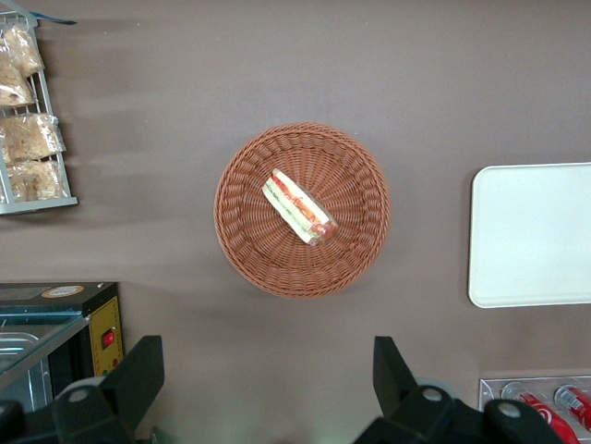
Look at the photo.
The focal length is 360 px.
How far from the camera would you say the sandwich at (302, 209) is in cm? Digits only.
Answer:
54.8
What is the distance between the camera and the surface at (485, 143) in cm? Digits only.
Answer:
60.8
What's the depth of the tray at (531, 236) in this frame in cm? Digits only.
Answer:
63.4
For this image, is the camera closer to the surface at (242, 148) or not, when compared with the surface at (360, 323)?
Answer:
yes
Tell me how far into the scene the surface at (225, 122) sits, measured from the camera. [cm] Digits only.
Answer:
59.7
What distance separates the surface at (192, 226) from the camera in cm? Digits only.
Answer:
62.4
Can you tell how far the surface at (296, 155) is from the camera in cm? Digits only.
Answer:
59.2
